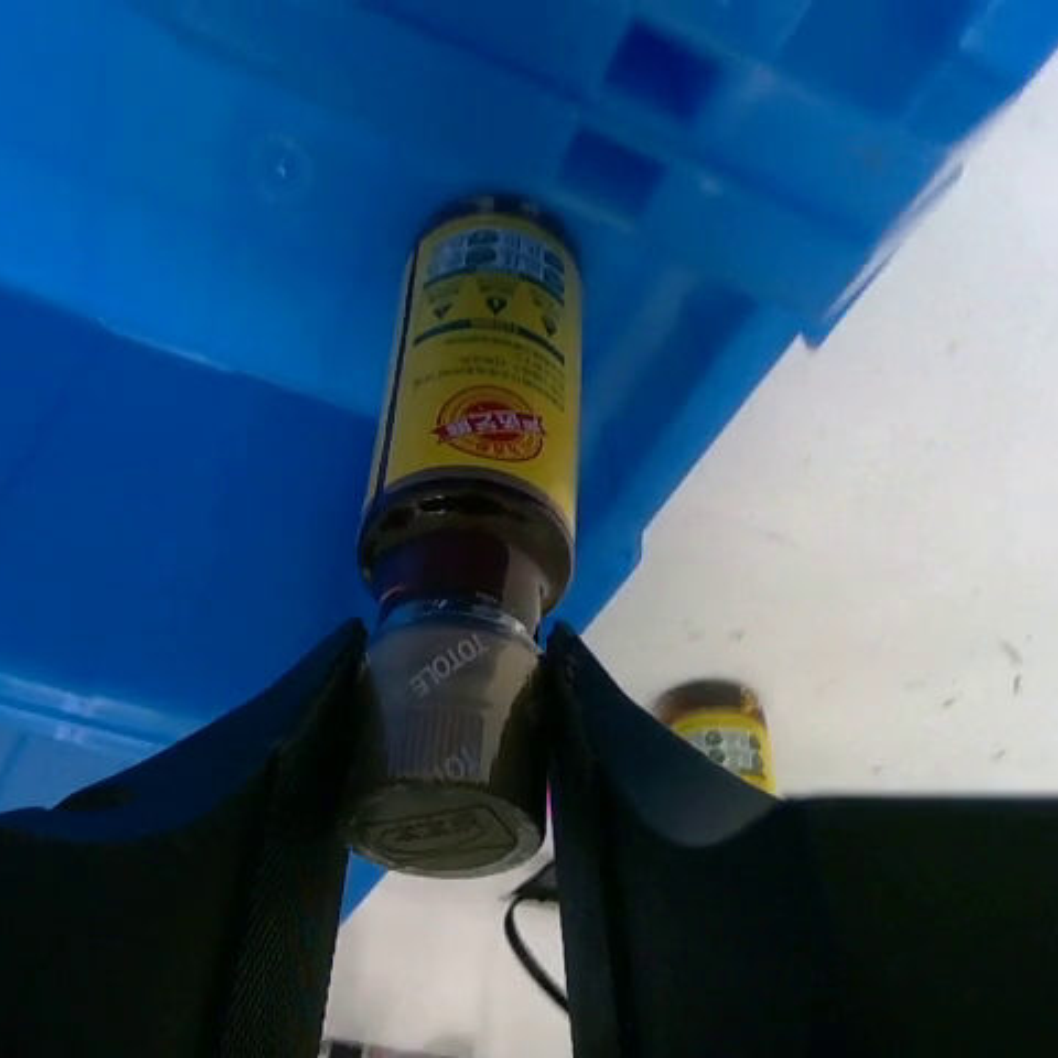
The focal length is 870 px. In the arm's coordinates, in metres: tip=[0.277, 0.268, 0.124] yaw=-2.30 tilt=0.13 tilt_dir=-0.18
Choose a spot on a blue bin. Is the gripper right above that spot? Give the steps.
Blue bin: at (100, 232)
Spot straight below the gripper: (457, 638)
Offset right in the picture ≈ -0.101 m
Offset up in the picture ≈ 0.021 m
Picture right, in the arm's axes = (cos(yaw), sin(yaw)) = (cos(-2.30), sin(-2.30)) = (-0.666, -0.746)
Picture up, in the arm's axes = (-sin(yaw), cos(yaw)) = (0.746, -0.666)
Move = offset right · picture right + offset up · picture up = -0.101 · (-0.666, -0.746) + 0.021 · (0.746, -0.666) = (0.083, 0.061) m
New position = tip + move = (0.277, 0.268) + (0.083, 0.061) = (0.360, 0.329) m
Length of the move = √(0.083² + 0.061²) = 0.103 m
Lined up (within 0.02 m)? 0.103 ≥ 0.02, so no
